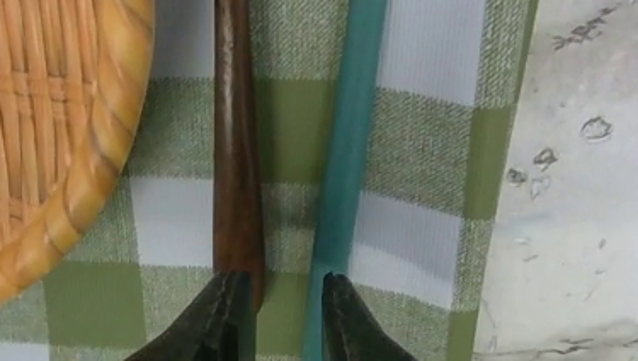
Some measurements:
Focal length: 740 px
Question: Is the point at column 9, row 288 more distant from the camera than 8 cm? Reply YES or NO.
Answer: YES.

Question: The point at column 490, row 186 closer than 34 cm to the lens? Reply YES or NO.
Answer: YES.

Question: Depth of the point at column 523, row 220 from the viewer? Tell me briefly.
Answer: It's about 16.8 cm away.

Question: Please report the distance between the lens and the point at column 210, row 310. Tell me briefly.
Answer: It's roughly 11.6 cm from the lens.

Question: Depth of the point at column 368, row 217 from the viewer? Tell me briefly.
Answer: I'd estimate 16.0 cm.

